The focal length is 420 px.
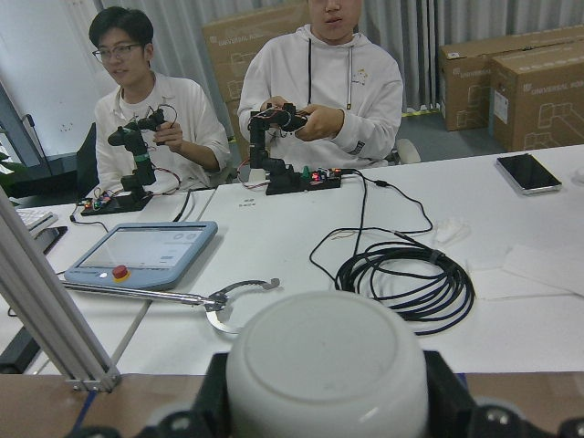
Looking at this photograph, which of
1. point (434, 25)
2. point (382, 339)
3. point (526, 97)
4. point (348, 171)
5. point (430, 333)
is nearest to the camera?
point (382, 339)

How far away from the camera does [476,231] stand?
0.831 m

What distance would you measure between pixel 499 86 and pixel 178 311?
2.420 m

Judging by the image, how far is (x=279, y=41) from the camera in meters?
1.458

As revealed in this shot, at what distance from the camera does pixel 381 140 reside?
1424 mm

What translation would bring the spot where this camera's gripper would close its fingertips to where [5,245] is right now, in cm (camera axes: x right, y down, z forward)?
(-31.2, -3.1, 27.9)

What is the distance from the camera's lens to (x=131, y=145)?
114.9cm

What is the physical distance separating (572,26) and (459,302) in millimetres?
3022

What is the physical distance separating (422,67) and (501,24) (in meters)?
0.574

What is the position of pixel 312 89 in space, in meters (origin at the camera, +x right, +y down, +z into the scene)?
(0.062, -0.432, 1.419)

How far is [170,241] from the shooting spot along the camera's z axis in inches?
37.80

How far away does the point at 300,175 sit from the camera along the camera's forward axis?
113.8 cm

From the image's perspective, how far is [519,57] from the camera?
2442 millimetres

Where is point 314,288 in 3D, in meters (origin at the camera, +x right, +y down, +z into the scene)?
(0.038, 0.129, 0.786)

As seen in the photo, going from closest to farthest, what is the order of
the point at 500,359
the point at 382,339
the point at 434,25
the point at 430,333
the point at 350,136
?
the point at 382,339 < the point at 500,359 < the point at 430,333 < the point at 350,136 < the point at 434,25

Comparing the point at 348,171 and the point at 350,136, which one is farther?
the point at 350,136

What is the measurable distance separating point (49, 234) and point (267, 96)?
31.71 inches

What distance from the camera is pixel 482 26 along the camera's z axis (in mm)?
2937

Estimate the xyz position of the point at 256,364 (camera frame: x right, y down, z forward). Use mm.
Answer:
(-10, 41, 120)

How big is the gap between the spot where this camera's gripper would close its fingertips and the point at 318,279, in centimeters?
65.0

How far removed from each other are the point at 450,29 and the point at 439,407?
10.936ft

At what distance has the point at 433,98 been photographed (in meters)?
3.218

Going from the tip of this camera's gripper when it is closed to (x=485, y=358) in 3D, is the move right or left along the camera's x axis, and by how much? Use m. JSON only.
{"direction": "right", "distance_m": 0.260}

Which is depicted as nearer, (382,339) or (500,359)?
(382,339)

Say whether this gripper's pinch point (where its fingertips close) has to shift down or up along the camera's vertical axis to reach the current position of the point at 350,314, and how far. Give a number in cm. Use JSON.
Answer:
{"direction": "up", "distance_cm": 2.7}
